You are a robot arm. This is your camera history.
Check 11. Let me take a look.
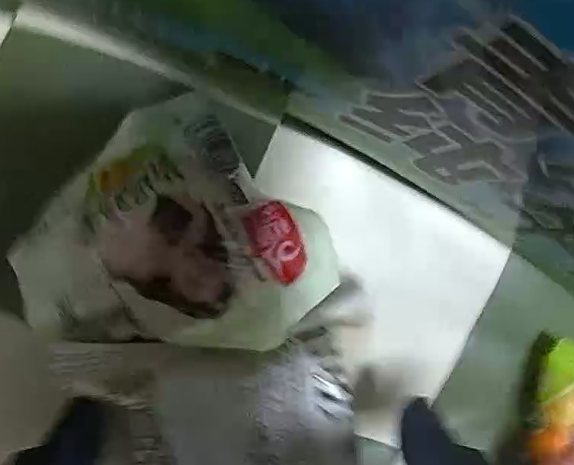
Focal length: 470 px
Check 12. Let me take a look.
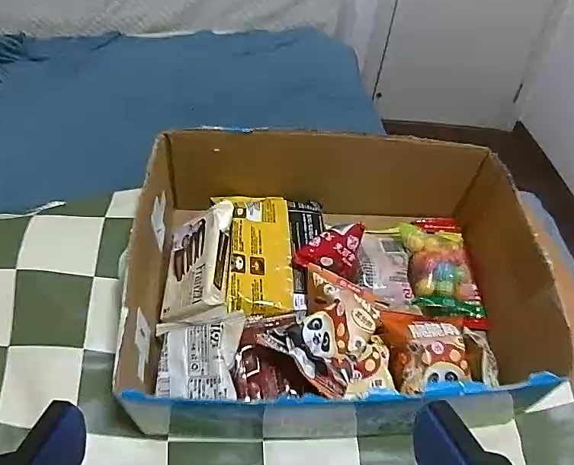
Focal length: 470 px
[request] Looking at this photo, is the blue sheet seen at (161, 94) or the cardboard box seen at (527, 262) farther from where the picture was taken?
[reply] blue sheet
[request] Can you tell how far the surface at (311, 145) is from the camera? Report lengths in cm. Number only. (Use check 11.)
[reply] 11.7
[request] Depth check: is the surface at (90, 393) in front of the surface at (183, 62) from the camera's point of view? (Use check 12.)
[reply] Yes
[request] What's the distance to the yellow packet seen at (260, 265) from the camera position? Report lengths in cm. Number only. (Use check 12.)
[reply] 43.2
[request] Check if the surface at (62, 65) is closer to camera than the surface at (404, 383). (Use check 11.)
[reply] Yes
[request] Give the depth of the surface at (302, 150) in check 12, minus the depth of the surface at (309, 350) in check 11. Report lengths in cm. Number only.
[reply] 35.1
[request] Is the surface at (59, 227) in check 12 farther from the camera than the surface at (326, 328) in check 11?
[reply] Yes
